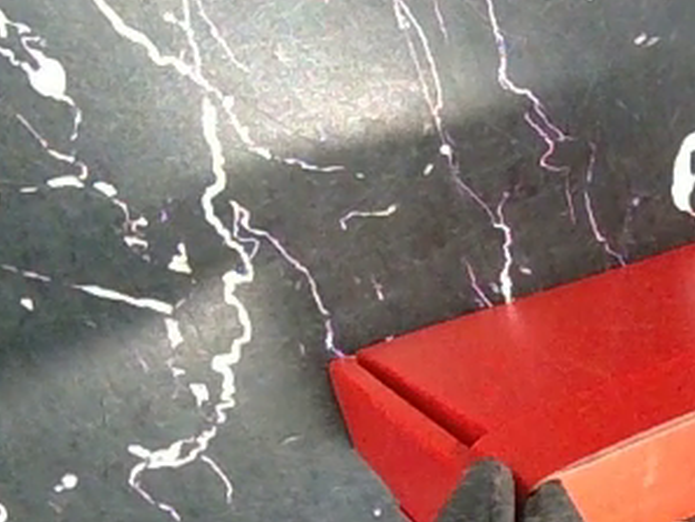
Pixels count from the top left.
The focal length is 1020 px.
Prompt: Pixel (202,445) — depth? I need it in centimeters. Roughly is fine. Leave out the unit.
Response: 23

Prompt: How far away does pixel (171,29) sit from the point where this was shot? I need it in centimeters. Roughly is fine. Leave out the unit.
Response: 20

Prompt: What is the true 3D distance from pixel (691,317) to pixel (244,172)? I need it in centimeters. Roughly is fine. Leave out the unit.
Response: 9

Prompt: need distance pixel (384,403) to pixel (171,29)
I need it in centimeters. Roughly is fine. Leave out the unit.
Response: 8

